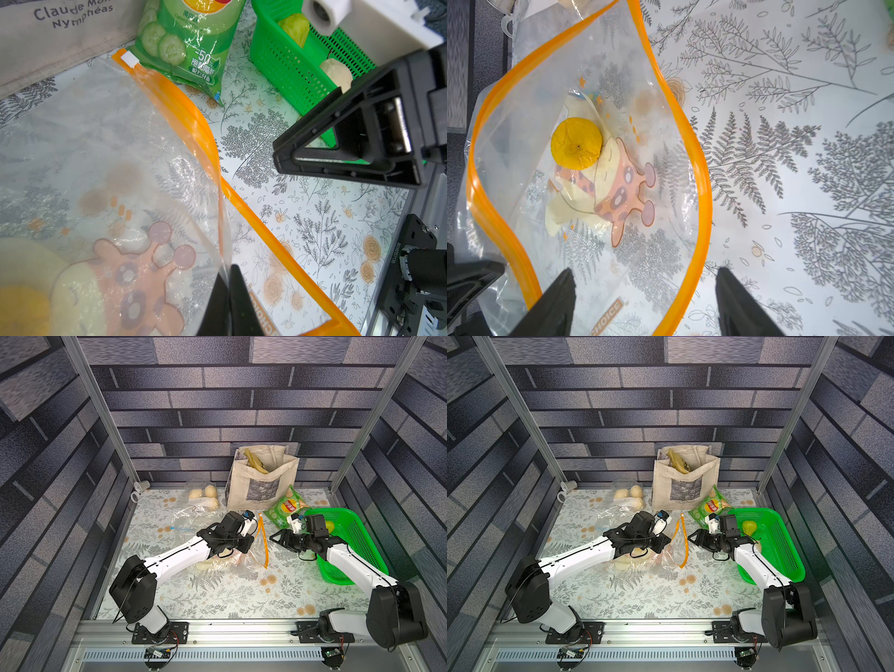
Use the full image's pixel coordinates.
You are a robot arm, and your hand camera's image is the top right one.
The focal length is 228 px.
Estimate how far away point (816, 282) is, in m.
0.16
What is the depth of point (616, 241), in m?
0.31
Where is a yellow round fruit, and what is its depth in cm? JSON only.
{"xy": [575, 143], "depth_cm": 30.4}
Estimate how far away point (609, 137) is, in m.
0.32
